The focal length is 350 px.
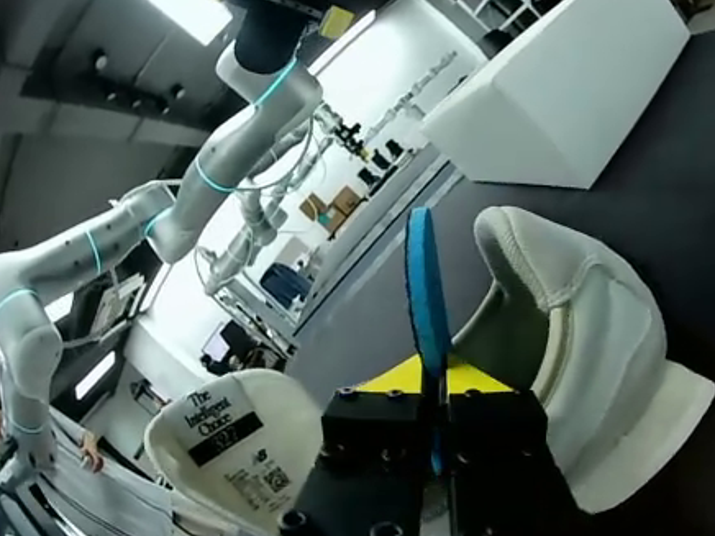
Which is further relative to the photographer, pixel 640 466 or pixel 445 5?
pixel 445 5

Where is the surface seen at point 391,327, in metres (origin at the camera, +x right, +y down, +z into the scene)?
(0.045, 0.083, 0.480)

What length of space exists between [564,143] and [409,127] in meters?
3.94

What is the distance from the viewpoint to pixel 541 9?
8.379ft

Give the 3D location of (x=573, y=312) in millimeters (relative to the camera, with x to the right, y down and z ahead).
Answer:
(59, 14, 83)

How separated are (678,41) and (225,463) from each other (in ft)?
1.84

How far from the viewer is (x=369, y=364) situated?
45.0 centimetres

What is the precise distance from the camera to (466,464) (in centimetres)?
6.4

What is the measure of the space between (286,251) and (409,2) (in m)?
3.98

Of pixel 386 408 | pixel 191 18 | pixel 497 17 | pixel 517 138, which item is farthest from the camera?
pixel 497 17

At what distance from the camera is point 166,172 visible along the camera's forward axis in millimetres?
4625

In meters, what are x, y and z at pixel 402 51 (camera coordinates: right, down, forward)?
(0.491, -2.952, 4.039)

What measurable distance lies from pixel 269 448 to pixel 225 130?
529mm

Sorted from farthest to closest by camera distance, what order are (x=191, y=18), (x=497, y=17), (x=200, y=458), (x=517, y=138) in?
1. (x=497, y=17)
2. (x=191, y=18)
3. (x=517, y=138)
4. (x=200, y=458)

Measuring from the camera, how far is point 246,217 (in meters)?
1.54

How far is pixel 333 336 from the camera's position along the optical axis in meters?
0.72

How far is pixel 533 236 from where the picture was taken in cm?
9.3

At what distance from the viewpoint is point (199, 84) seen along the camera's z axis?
11.918 ft

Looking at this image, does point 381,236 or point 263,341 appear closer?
point 381,236

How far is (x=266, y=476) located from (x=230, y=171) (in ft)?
1.72

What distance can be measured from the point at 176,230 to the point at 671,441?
0.74 m

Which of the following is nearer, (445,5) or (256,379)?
(256,379)

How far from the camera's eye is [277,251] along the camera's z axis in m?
4.74
